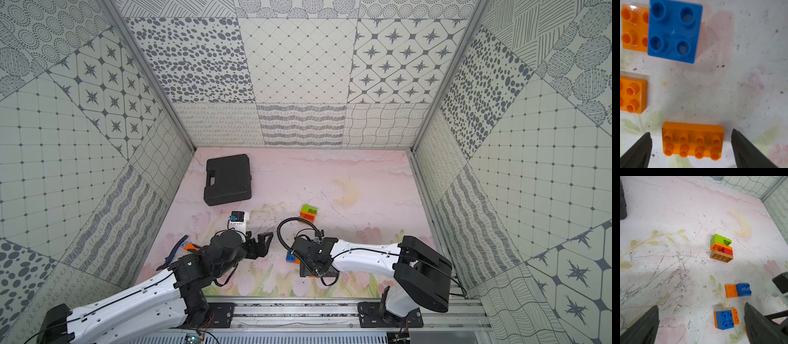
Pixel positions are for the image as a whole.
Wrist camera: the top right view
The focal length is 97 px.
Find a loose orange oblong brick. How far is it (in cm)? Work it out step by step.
Position in the image: (692, 141)
Edges: (662, 139), (722, 143)
Size in pixels = √((722 - 662)² + (143 - 139)²) = 60 px
Physical size ≈ 6.1 cm
Distance = focal length × physical size / size in pixels = 97 × 6.1 / 60 = 9.9 cm
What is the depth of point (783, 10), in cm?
7.7
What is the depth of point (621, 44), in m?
0.093
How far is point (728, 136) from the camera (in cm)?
10.8
